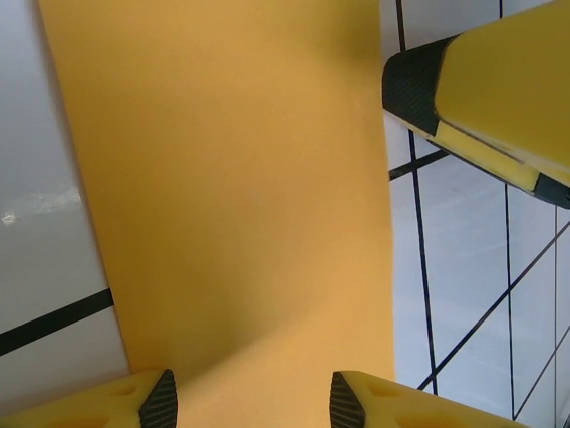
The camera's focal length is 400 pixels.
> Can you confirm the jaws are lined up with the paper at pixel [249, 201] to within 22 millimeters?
no
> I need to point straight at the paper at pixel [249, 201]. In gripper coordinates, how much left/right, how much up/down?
left 0.001 meters, then up 0.034 meters
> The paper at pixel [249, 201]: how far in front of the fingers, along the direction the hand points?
~0.033 meters
